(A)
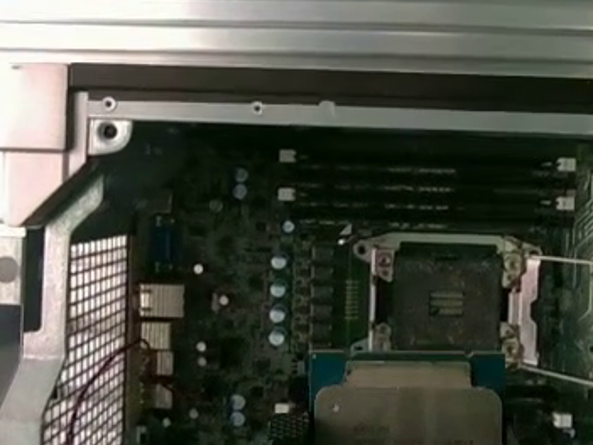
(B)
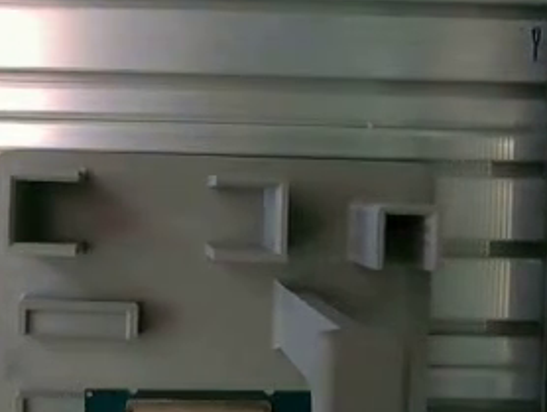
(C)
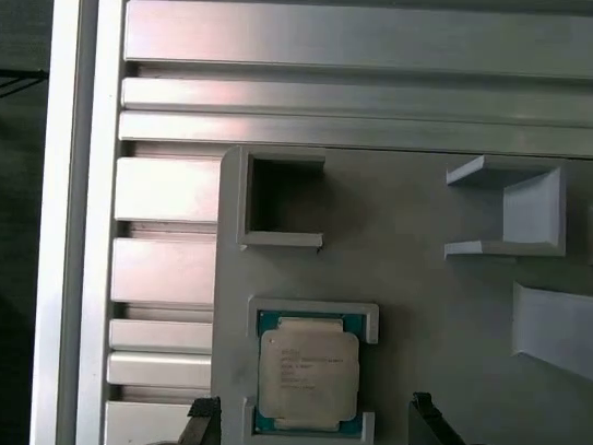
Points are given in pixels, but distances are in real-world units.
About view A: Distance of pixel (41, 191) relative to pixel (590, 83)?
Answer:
Pixel (590, 83) and pixel (41, 191) sit about 18.6 centimetres from each other.
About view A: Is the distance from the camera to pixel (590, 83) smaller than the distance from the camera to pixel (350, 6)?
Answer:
yes
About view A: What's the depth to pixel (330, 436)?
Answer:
Pixel (330, 436) sits 15.4 centimetres from the camera.
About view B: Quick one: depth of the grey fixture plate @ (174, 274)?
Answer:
The depth of the grey fixture plate @ (174, 274) is 38.2 centimetres.
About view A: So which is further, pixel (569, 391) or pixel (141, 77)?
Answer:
Checking pixel (569, 391) against pixel (141, 77), the farther from the camera turns out to be pixel (569, 391).
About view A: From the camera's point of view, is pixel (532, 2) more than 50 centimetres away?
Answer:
no
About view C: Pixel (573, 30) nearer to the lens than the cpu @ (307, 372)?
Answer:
no
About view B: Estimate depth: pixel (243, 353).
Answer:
The camera is separated from pixel (243, 353) by 38.8 centimetres.
